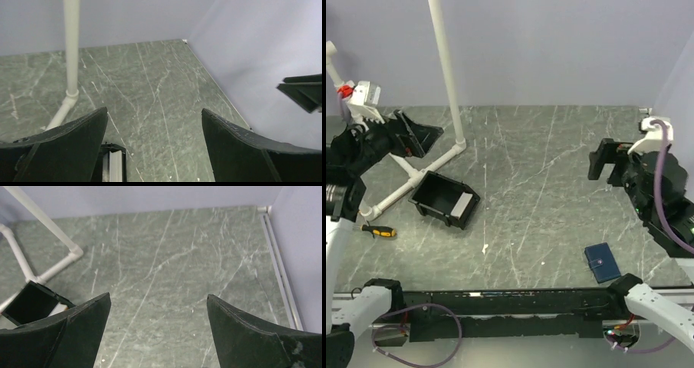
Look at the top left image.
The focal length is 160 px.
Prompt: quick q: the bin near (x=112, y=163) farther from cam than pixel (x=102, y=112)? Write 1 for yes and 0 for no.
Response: 1

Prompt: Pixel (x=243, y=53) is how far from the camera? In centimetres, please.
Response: Its depth is about 79.9 centimetres.

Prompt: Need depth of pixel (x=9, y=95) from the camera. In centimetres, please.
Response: 45.1 centimetres.

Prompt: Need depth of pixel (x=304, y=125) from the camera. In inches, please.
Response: 27.2 inches from the camera.

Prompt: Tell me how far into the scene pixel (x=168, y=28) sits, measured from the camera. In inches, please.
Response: Depth: 33.3 inches.

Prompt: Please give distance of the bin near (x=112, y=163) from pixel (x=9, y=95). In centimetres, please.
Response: Estimated: 34.6 centimetres.

